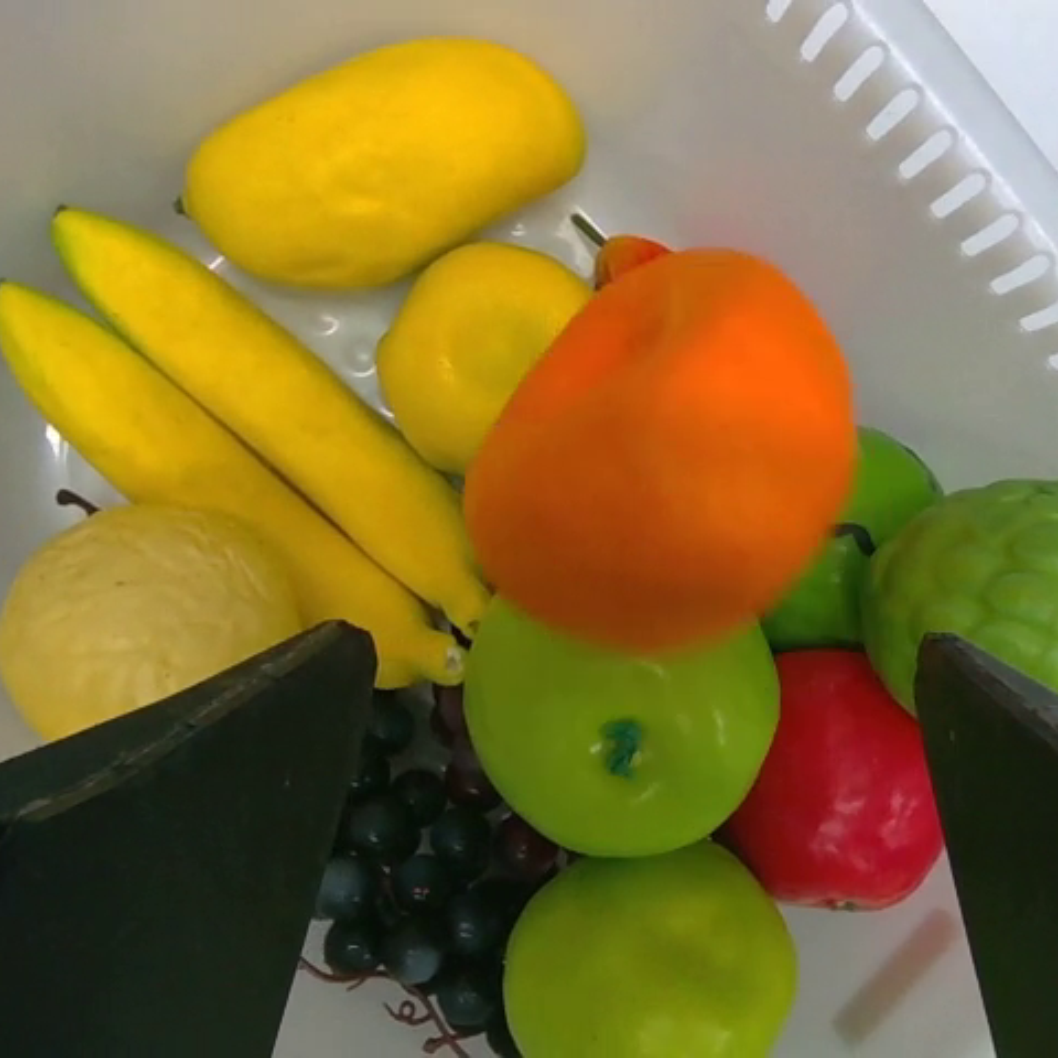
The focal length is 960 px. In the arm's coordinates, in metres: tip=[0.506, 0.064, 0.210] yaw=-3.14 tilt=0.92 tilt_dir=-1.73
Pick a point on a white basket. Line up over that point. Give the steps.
White basket: pixel (810, 137)
Going straight down, the gripper lands at: (549, 597)
Gap right in the image ~ 0.054 m
Gap up in the image ~ 0.118 m
Image right, in the arm's axes = (cos(yaw), sin(yaw)) = (cos(-3.14), sin(-3.14)) = (-1.000, -0.002)
Image up, in the arm's axes = (-sin(yaw), cos(yaw)) = (0.002, -1.000)
Move = gap right * image right + gap up * image up = 0.054 * (-1.000, -0.002) + 0.118 * (0.002, -1.000) = (-0.054, -0.118) m
New position = tip + move = (0.506, 0.064) + (-0.054, -0.118) = (0.452, -0.054) m
Distance to move = sqrt((-0.054)**2 + (-0.118)**2) = 0.130 m
Lined up before moving (within 0.02 m)? 0.130 >= 0.02, so no
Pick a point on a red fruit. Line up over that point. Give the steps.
Red fruit: pixel (836, 827)
Going straight down, the gripper lands at: (549, 597)
Gap right in the image ~ 0.068 m
Gap up in the image ~ -0.057 m
Image right, in the arm's axes = (cos(yaw), sin(yaw)) = (cos(-3.14), sin(-3.14)) = (-1.000, -0.002)
Image up, in the arm's axes = (-sin(yaw), cos(yaw)) = (0.002, -1.000)
Move = gap right * image right + gap up * image up = 0.068 * (-1.000, -0.002) + (-0.057) * (0.002, -1.000) = (-0.068, 0.057) m
New position = tip + move = (0.506, 0.064) + (-0.068, 0.057) = (0.438, 0.121) m
Distance to move = sqrt((-0.068)**2 + 0.057**2) = 0.089 m
Lined up before moving (within 0.02 m)? 0.089 >= 0.02, so no
